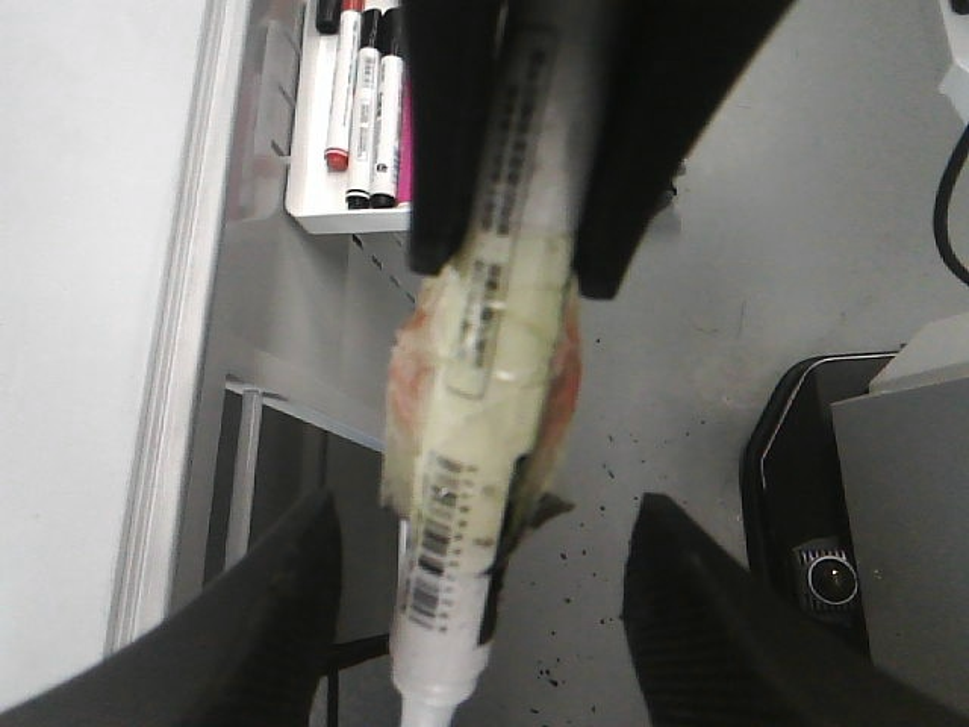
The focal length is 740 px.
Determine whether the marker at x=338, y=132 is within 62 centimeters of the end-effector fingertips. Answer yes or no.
yes
